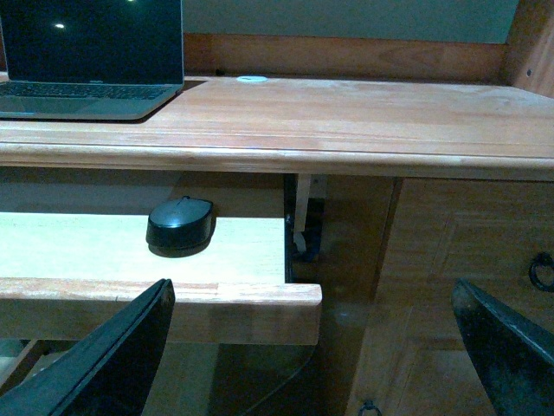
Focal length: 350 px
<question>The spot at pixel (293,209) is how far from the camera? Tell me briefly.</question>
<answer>The depth is 40.2 cm.</answer>
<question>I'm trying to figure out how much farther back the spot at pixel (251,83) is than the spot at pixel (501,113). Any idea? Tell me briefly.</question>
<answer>Looks like 13.7 cm.</answer>
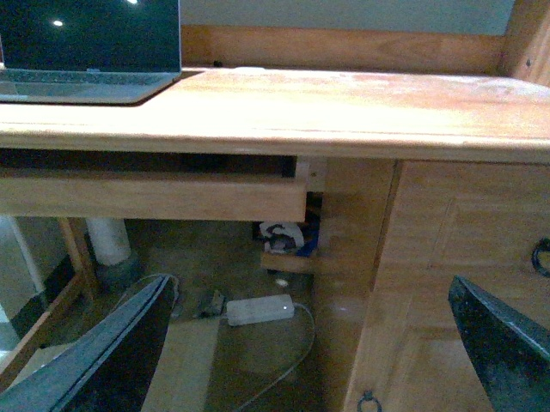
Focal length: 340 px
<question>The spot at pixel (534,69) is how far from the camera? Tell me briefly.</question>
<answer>The depth is 63.8 cm.</answer>
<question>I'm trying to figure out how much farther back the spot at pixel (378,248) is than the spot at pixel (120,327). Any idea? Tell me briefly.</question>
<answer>Looks like 35.3 cm.</answer>
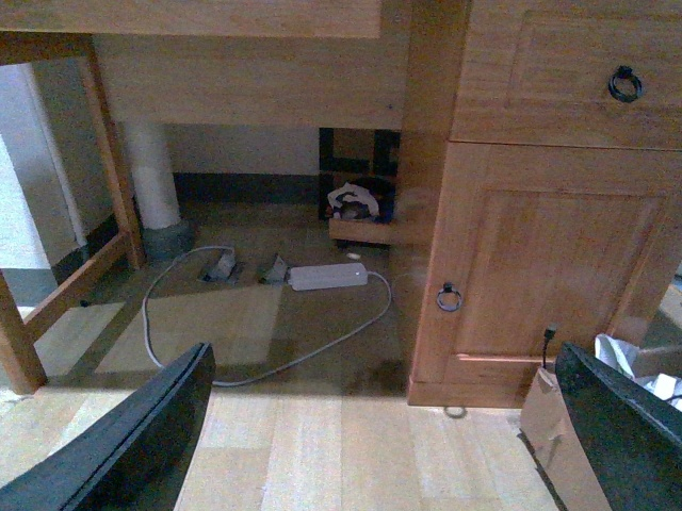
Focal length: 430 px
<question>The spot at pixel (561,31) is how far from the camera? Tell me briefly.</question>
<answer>The depth is 47.8 cm.</answer>
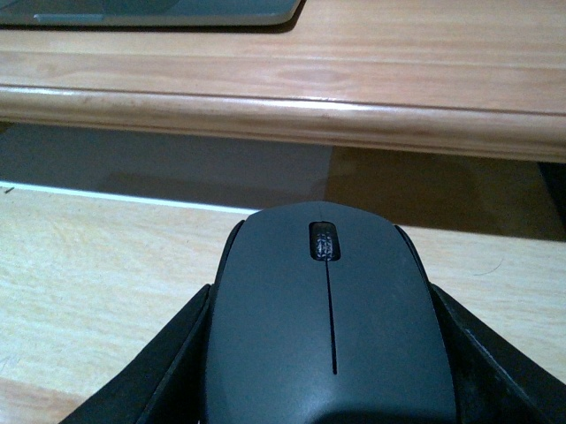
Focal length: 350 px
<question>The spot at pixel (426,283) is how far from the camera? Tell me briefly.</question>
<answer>The depth is 9.3 cm.</answer>
